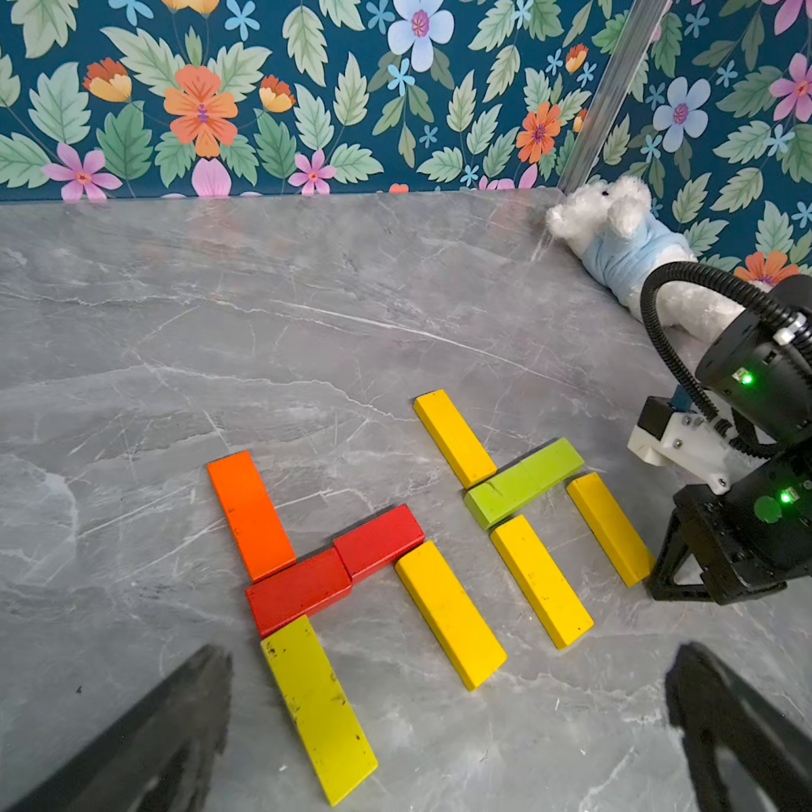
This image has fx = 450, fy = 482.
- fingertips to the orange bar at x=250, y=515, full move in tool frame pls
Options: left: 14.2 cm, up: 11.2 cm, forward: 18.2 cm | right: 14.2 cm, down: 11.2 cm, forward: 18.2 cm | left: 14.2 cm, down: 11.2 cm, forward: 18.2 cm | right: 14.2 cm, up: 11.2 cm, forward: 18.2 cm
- left: 14.2 cm, down: 11.2 cm, forward: 18.2 cm
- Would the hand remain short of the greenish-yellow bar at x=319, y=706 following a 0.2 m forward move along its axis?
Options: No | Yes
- No
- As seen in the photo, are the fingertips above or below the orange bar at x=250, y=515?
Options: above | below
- below
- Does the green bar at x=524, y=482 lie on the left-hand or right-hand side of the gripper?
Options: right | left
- right
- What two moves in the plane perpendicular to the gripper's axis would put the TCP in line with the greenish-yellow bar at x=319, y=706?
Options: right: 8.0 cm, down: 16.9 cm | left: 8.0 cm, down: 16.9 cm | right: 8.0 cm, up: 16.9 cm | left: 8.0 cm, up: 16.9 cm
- left: 8.0 cm, down: 16.9 cm
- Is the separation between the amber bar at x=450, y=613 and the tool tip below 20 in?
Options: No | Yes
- Yes
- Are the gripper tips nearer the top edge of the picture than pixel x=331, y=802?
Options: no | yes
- yes
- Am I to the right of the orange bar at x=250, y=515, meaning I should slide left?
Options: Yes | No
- Yes
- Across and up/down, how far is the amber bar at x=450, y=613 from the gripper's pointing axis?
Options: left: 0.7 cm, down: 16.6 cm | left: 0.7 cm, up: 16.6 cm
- left: 0.7 cm, down: 16.6 cm
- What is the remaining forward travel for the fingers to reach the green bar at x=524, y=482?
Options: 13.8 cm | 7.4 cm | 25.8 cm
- 25.8 cm
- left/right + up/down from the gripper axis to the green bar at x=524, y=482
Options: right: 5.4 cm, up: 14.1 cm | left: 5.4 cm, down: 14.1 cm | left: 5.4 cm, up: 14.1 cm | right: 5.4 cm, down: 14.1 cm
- right: 5.4 cm, down: 14.1 cm
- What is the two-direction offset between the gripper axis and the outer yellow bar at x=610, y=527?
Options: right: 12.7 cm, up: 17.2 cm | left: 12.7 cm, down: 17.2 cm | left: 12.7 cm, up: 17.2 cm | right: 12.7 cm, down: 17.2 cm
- right: 12.7 cm, down: 17.2 cm
